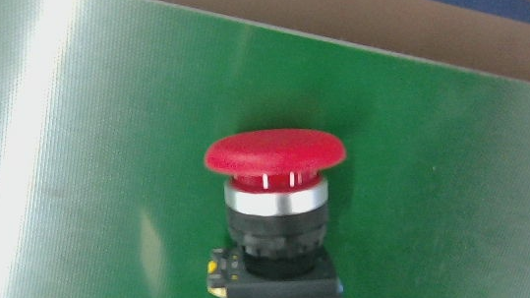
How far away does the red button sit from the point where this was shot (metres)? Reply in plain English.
I'd say 0.124 meters.
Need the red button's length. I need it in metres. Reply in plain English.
Roughly 0.040 meters at its longest.
